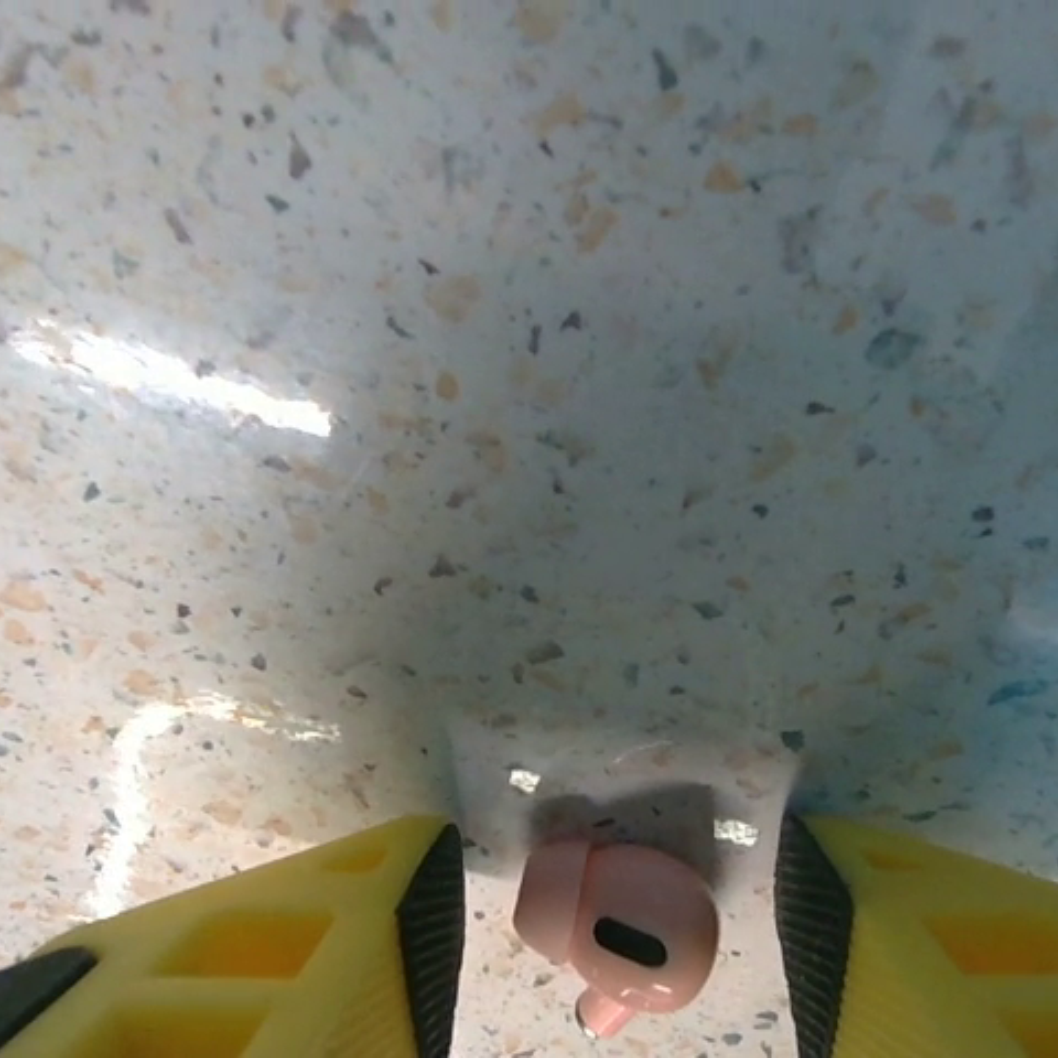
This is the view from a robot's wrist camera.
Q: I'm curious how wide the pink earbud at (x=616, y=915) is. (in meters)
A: approx. 0.016 m
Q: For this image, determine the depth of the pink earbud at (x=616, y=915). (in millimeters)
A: approx. 84 mm
